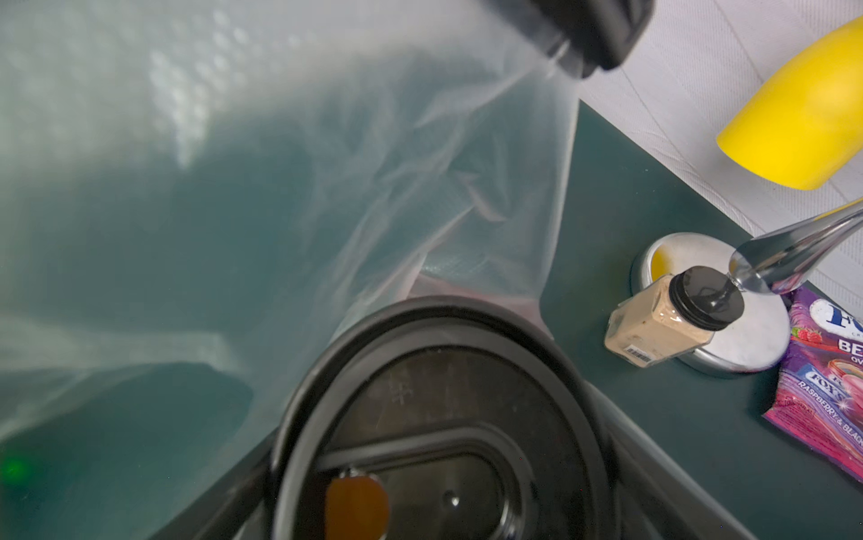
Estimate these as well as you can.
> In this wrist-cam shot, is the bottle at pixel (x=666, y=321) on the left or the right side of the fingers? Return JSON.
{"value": "right"}
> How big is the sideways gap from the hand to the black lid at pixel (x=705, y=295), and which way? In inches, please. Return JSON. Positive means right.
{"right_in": 7.5}
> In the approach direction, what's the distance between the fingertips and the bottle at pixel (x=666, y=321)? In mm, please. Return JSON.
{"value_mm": 132}
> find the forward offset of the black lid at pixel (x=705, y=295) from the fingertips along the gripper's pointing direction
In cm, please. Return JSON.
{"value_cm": 12.4}
